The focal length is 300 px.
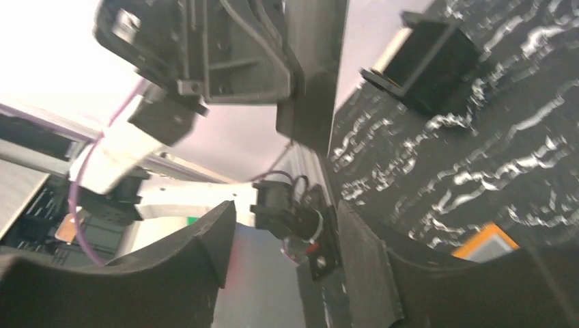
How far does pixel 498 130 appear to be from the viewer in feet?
1.179

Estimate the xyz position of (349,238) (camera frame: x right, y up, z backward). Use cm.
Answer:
(2.3, -2.8, -11.7)

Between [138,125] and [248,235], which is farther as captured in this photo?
[248,235]

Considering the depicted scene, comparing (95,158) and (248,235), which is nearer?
(95,158)

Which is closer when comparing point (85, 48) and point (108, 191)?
point (108, 191)

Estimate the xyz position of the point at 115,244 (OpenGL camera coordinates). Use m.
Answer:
(-1.377, -0.609, -2.319)

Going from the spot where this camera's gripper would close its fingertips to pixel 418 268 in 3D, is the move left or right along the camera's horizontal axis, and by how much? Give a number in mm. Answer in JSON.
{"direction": "right", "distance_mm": 26}

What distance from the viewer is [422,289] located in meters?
0.054

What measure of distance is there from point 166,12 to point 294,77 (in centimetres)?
16.7

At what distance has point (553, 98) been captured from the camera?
32.3 cm

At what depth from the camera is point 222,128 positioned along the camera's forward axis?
78.0 centimetres

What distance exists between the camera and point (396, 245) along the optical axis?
0.082m

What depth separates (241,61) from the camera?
180 mm

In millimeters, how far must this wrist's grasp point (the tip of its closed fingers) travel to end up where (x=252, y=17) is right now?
113

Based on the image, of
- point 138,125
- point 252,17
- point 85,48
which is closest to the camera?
point 252,17

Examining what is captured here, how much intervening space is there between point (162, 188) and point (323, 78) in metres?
0.423

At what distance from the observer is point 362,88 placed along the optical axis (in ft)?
2.119

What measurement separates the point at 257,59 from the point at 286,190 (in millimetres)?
365

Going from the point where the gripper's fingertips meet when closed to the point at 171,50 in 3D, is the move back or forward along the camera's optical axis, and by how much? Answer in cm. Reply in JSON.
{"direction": "forward", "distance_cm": 11.8}

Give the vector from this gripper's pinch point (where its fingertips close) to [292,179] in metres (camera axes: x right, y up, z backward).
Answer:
(0.008, -0.012, -0.594)

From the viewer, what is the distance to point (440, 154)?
0.415 metres

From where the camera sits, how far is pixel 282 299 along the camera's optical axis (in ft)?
1.918

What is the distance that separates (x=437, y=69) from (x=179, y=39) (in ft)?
1.135

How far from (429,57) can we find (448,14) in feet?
0.567

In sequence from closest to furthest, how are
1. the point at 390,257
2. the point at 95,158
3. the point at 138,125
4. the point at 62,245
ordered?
1. the point at 390,257
2. the point at 138,125
3. the point at 95,158
4. the point at 62,245

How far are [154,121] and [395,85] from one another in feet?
1.094

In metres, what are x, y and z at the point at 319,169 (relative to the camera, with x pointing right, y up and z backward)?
(0.067, -0.005, -0.663)
